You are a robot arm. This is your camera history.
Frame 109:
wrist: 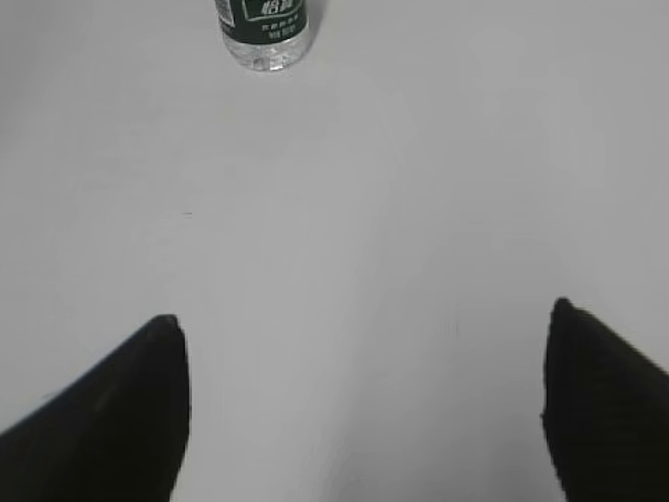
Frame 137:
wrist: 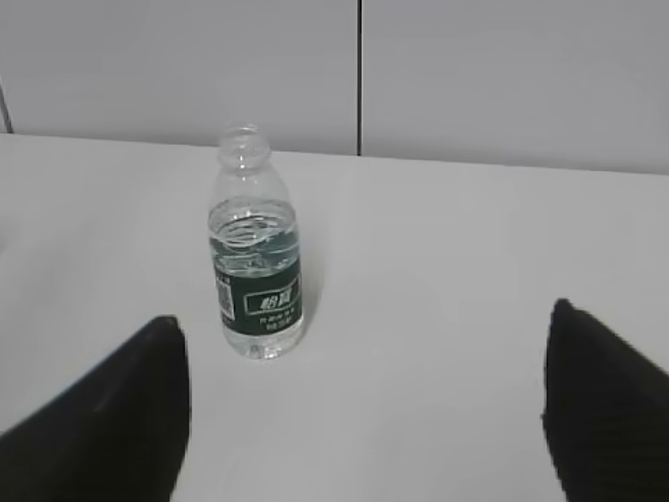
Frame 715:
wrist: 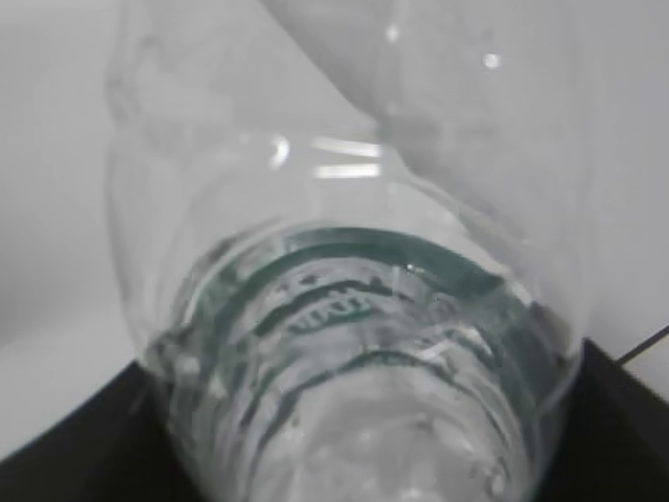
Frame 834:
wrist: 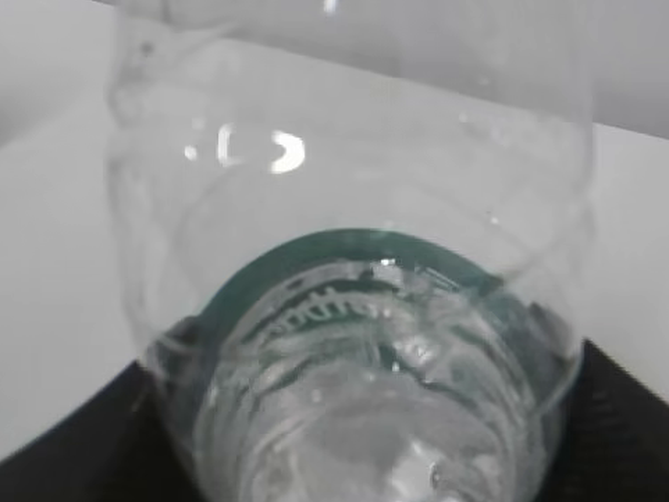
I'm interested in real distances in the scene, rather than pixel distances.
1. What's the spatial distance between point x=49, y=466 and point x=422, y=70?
30.3 centimetres
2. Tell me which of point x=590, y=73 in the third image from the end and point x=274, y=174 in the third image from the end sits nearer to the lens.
Point x=274, y=174 in the third image from the end
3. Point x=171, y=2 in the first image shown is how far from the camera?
51.7 centimetres
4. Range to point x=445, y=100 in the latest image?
33.5 centimetres
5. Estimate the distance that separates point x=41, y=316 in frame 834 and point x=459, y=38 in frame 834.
22.1 centimetres
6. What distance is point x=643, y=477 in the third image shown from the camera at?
7.3 centimetres
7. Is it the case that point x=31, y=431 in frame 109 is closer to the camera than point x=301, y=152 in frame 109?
Yes
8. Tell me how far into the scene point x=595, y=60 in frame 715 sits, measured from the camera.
29.8 centimetres
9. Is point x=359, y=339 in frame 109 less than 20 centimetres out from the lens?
No
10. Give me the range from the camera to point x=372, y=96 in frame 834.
34.6 centimetres
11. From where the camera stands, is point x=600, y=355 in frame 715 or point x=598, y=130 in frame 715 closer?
Point x=600, y=355 in frame 715
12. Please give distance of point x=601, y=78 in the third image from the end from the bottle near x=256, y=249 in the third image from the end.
42.3 centimetres
